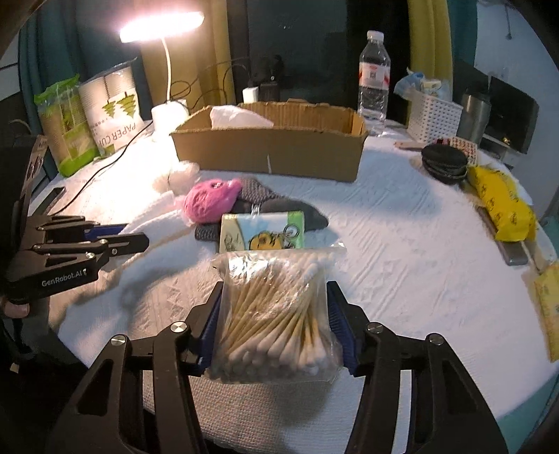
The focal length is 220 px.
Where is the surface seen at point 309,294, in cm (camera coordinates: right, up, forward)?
(1.4, -3.0, 9.4)

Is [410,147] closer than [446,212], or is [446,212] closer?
[446,212]

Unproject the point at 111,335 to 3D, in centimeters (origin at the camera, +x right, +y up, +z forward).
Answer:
(-14.3, -9.2, 12.6)

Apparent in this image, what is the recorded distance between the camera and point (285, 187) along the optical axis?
0.857ft

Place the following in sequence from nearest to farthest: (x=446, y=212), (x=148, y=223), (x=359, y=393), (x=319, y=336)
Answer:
(x=319, y=336)
(x=359, y=393)
(x=148, y=223)
(x=446, y=212)

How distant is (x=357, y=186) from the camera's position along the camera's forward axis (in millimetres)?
258

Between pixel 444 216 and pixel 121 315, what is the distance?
363mm

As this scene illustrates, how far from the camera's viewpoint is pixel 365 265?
0.175 metres

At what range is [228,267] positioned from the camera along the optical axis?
11.7cm

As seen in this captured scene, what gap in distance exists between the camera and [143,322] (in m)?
0.139

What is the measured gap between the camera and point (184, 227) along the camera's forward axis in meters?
0.202

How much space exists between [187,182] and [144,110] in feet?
1.939

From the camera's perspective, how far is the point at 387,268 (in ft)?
0.561

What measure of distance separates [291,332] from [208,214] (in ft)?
0.435

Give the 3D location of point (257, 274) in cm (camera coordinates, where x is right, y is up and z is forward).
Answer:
(-1.1, -2.4, 10.7)

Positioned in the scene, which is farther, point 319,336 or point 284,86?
point 284,86

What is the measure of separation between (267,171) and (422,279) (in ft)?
0.729

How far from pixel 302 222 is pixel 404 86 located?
499 millimetres

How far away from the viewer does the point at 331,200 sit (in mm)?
240

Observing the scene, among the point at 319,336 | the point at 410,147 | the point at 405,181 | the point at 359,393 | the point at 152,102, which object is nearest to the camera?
the point at 319,336

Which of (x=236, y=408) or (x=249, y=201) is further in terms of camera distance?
(x=249, y=201)

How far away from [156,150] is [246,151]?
0.257 metres

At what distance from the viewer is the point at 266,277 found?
105 mm
